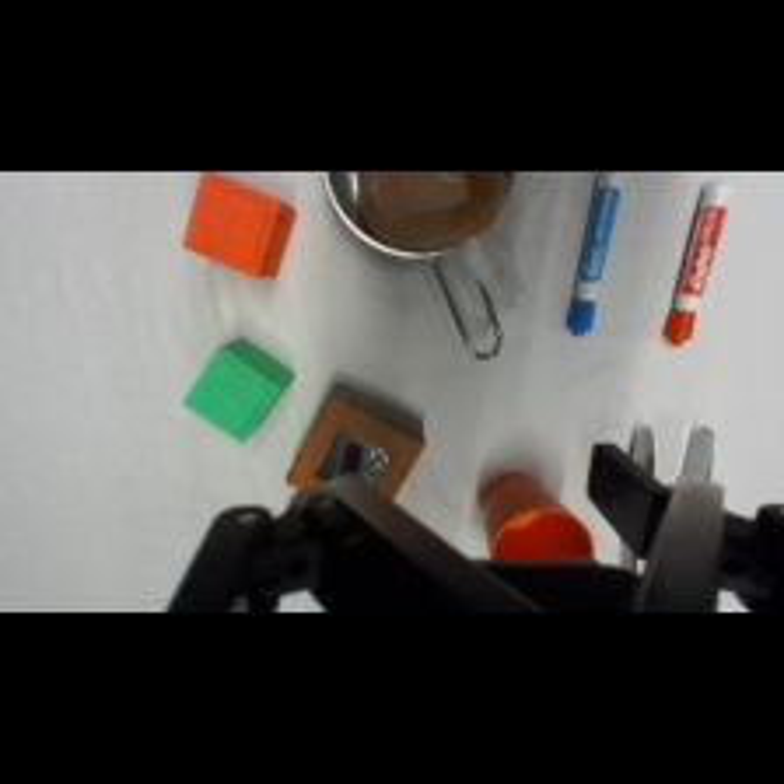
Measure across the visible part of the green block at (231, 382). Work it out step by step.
True span: about 5.7 cm
Edges: (208, 367), (272, 410)
Span in the image = sqrt((272 - 208)^2 + (410 - 367)^2) = 77 px
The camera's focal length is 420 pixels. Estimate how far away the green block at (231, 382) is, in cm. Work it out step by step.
Depth = focal length * true span / span in the image = 420 * 5.7 / 77 = 31.1 cm
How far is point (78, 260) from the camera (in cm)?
34.8
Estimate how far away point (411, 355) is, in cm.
37.0
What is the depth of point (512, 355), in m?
0.371
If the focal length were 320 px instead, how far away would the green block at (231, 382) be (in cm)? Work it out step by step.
Depth = focal length * true span / span in the image = 320 * 5.7 / 77 = 23.7 cm
